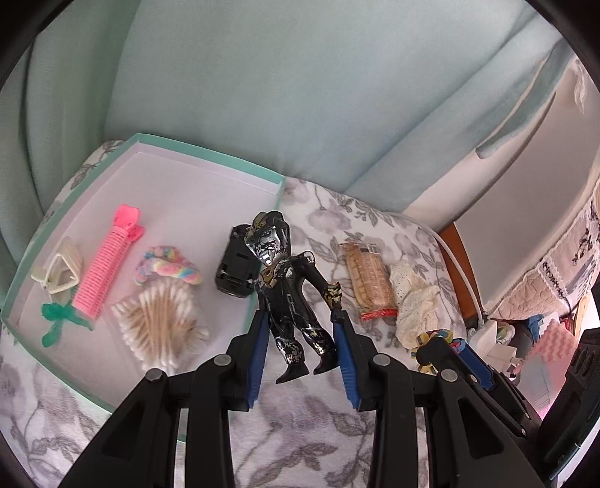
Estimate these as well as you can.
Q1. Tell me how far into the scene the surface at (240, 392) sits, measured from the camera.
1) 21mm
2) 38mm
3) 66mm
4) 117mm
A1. 3)

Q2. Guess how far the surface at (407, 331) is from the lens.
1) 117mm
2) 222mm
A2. 2)

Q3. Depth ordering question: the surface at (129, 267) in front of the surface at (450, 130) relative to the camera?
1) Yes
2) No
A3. 1)

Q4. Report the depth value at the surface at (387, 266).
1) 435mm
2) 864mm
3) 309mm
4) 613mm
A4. 3)

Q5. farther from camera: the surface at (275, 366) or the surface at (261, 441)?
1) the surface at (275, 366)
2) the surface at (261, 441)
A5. 1)

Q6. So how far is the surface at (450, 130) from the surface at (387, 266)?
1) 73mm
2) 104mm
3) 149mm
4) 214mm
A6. 4)

